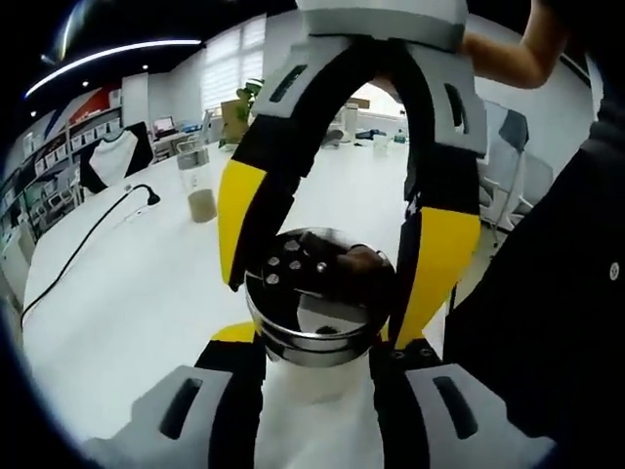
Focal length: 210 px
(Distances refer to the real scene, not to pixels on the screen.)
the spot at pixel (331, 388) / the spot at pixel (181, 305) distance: 173 millimeters
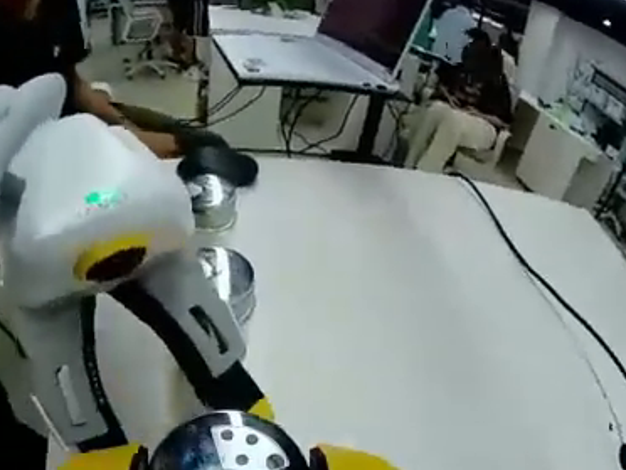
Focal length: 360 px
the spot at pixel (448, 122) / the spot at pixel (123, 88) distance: 2700 millimeters
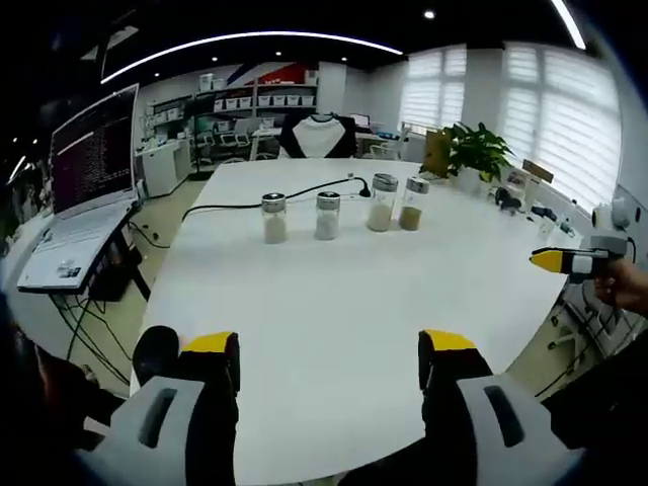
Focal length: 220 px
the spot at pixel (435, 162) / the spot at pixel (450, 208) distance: 524 millimeters
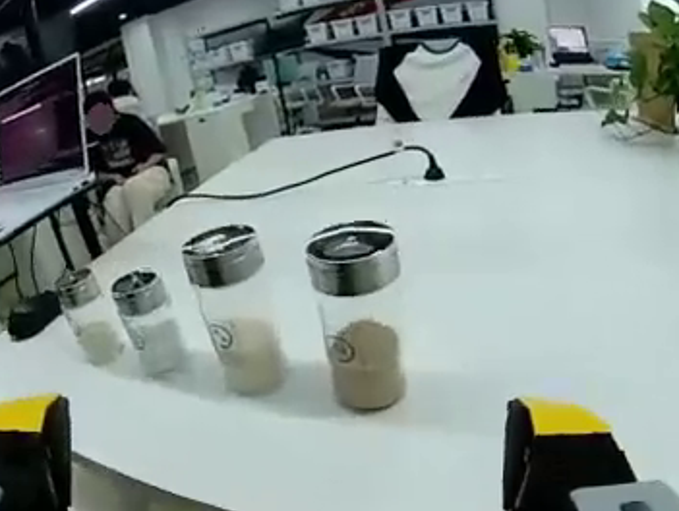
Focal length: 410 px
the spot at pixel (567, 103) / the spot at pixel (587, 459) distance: 4612 millimeters
